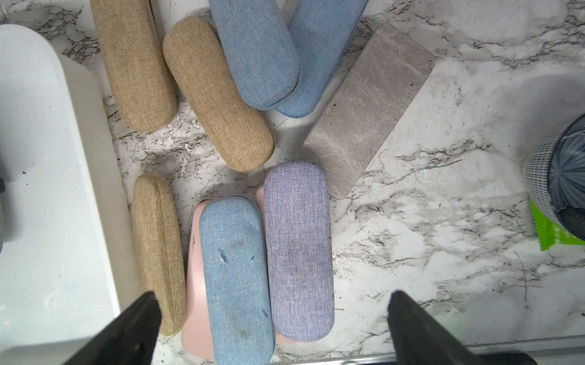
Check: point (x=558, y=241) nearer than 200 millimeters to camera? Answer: No.
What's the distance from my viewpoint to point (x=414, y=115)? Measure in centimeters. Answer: About 28 centimeters.
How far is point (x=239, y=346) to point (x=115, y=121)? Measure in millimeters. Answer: roughly 272 millimeters
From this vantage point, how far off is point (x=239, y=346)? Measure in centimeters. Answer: The camera is 24 centimeters from point (x=239, y=346).
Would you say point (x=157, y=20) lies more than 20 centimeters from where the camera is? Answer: Yes.
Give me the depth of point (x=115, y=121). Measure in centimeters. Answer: I'd estimate 28 centimeters.
